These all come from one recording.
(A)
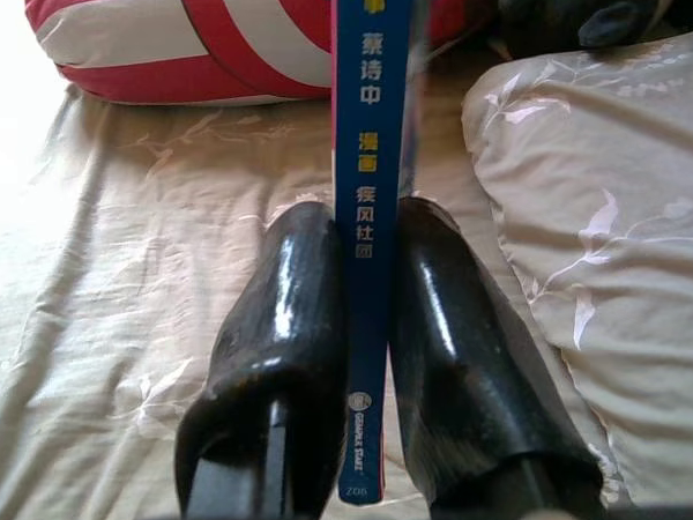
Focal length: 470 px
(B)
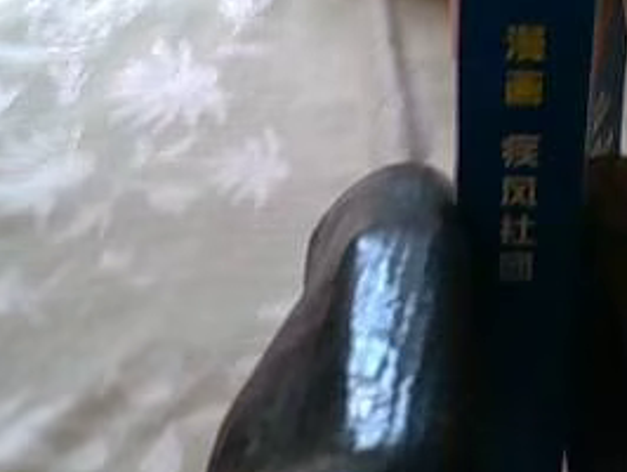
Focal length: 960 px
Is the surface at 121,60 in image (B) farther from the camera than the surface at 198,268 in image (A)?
Yes.

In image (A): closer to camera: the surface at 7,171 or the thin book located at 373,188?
The thin book located at 373,188.

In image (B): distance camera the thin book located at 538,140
2.8 inches.

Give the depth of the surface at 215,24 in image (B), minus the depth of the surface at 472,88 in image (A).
6.9 inches.

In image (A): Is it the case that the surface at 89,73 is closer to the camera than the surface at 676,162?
No.

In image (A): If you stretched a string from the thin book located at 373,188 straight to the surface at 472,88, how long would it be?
21.2 inches.

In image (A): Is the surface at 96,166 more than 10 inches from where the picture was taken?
Yes.

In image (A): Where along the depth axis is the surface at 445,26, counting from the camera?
22.9 inches.

